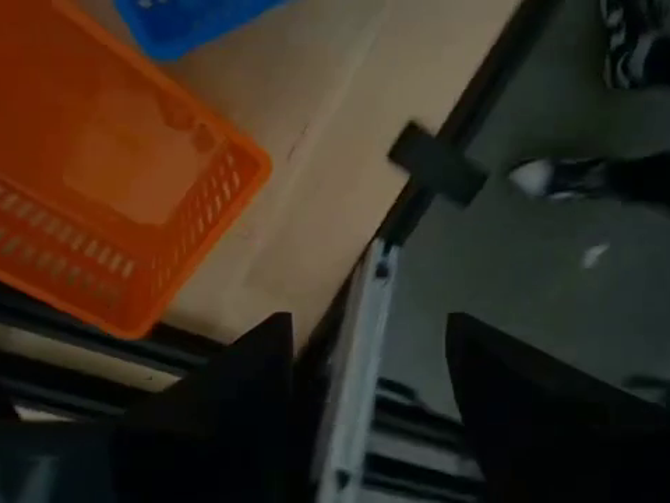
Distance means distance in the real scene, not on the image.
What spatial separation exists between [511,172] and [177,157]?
203 mm

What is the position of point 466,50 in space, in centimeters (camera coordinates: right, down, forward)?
(7.2, -11.0, 24.9)

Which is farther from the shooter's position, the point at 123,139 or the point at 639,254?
the point at 639,254

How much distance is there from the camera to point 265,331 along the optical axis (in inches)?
3.59

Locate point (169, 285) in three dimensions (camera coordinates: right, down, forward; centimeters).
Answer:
(-8.1, 1.7, 21.9)

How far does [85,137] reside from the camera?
23.2 cm

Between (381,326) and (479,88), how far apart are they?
150 millimetres

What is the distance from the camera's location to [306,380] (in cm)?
31.2

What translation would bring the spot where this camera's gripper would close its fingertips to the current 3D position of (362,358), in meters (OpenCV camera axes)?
(0.006, 0.042, 0.155)

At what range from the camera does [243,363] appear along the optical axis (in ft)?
0.248

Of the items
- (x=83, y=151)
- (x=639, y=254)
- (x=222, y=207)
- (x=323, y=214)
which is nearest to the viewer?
(x=222, y=207)

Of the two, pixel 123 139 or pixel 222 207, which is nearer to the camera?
pixel 222 207

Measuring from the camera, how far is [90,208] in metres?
0.249

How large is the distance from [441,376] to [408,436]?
5.7cm

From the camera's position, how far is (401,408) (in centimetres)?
35.7

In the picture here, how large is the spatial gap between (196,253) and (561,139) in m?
0.232

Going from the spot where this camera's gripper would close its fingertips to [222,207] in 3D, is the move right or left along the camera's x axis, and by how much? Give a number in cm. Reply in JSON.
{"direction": "left", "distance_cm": 6.3}

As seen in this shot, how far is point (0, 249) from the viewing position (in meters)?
0.207

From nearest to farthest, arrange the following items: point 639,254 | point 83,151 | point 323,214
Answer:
point 83,151 → point 323,214 → point 639,254

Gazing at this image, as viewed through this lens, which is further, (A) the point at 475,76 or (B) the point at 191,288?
(B) the point at 191,288

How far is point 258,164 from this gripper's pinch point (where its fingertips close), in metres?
0.115

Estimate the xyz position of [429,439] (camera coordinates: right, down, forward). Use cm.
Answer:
(7.8, 15.6, 37.3)

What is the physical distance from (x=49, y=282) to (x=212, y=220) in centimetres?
8.4

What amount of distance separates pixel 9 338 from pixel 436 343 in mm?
288

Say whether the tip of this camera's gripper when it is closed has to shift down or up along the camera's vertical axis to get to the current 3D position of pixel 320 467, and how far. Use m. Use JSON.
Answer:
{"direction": "down", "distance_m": 0.097}

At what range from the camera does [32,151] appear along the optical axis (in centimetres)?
23.1

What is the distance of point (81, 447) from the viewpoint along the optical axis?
3.3cm
